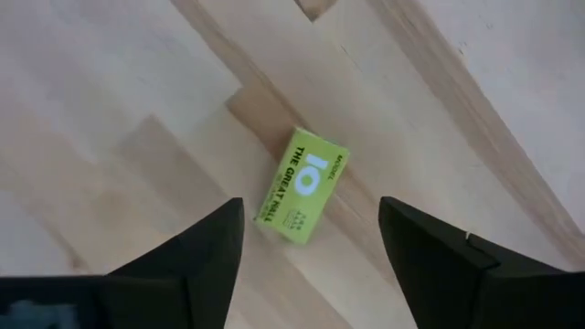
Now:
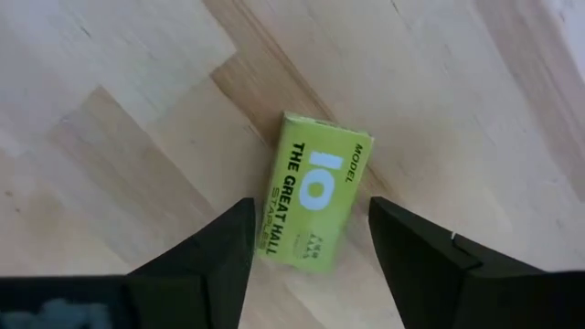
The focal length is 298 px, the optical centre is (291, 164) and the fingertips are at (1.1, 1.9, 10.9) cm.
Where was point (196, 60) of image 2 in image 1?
[214, 94]
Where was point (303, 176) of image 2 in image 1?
[299, 170]
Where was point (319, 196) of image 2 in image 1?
[308, 185]
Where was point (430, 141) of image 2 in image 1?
[383, 144]
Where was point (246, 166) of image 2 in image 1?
[253, 165]
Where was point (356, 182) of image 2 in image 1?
[336, 179]
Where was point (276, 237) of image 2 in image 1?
[273, 209]
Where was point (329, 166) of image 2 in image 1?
[318, 166]
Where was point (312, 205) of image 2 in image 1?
[302, 191]
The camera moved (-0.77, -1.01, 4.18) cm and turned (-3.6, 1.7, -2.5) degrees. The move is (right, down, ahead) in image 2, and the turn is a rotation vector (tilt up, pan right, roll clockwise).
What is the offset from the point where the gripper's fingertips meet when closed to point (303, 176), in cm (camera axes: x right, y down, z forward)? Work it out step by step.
Match in image 1: (299, 170)
Lens distortion: small
With the camera's turn undone = (299, 170) rotated by (3.6, -1.7, 2.5) degrees = (290, 151)
Disparity in y = 151 − 176 = -25 px
Pixels from centre = 151 − 164 = -13 px
Depth = (focal length × move down − pixels from centre × move ahead) / disparity = (298 × (-1.01) − (-13) × 4.18) / (-25) = (-300.98 − (-54.34)) / (-25) = -246.64 / (-25) = 9.9 cm
Right of the camera = (x − centre x) × depth / focal length = (303 − 291) × 9.9 / 298 = 0.4 cm
Down from the camera = (y − centre y) × depth / focal length = (176 − 164) × 9.9 / 298 = 0.4 cm
Offset = (right, down, depth) − fingertips = (0.4, 0.4, 9.9) − (1.1, 1.9, 10.9) = (-0.7, -1.5, -1.0) cm
Would closing now pinch that exact spot? maybe
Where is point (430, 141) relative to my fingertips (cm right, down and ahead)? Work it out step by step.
Match in image 1: (383, 144)
Lens distortion: small
With the camera's turn undone = (383, 144) rotated by (3.6, -1.7, 2.5) degrees = (375, 129)
Disparity in x = 375 − 430 = -55 px
Pixels from centre = 375 − 291 = 84 px
Depth = (focal length × move right − pixels from centre × move ahead) / disparity = (298 × (-0.77) − 84 × 4.18) / (-55) = (-229.46 − 351.12) / (-55) = -580.58 / (-55) = 10.6 cm
Right of the camera = (x − centre x) × depth / focal length = (430 − 291) × 10.6 / 298 = 4.9 cm
Down from the camera = (y − centre y) × depth / focal length = (141 − 164) × 10.6 / 298 = -0.8 cm
Offset = (right, down, depth) − fingertips = (4.9, -0.8, 10.6) − (1.1, 1.9, 10.9) = (3.8, -2.7, -0.3) cm
Would closing now pinch that exact spot? no
